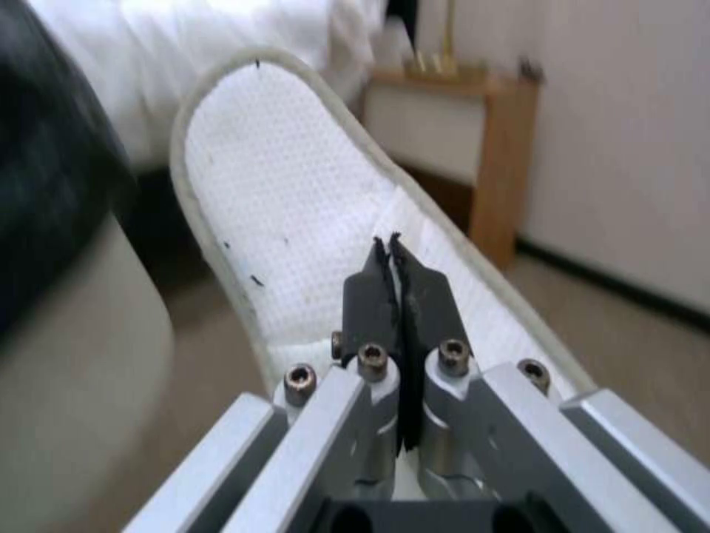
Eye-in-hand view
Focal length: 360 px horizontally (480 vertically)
Question: For my depth test, please say which of the spot at (165, 200) and the spot at (606, 22) is the farther object. Answer in a sentence.
Answer: Given the spot at (165, 200) and the spot at (606, 22), the farther one from the lens is the spot at (606, 22).

Question: checking depth order, the spot at (404, 149) or the spot at (143, 131) nearer the camera? Answer in a sentence.
Answer: Between the spot at (143, 131) and the spot at (404, 149), the nearer to the camera turns out to be the spot at (143, 131).

Question: What distance separates the spot at (262, 28) from the camera? Tell me briefly.
Answer: The spot at (262, 28) sits 824 mm from the camera.

Question: Compare the depth of the spot at (141, 85) and the spot at (630, 36). Which is farther? Answer in a sentence.
Answer: As for the spot at (141, 85) and the spot at (630, 36), the farther away is the spot at (630, 36).

Question: If you stretched a string from the spot at (262, 28) straight to the spot at (404, 149), how long would it be? Answer in a sentence.
Answer: The estimated distance from the spot at (404, 149) to the spot at (262, 28) is 414 mm.

Question: What's the spatial distance between the spot at (606, 22) and the spot at (630, 36)? Answer in a sentence.
Answer: The 3D distance between the spot at (606, 22) and the spot at (630, 36) comes to 64 mm.

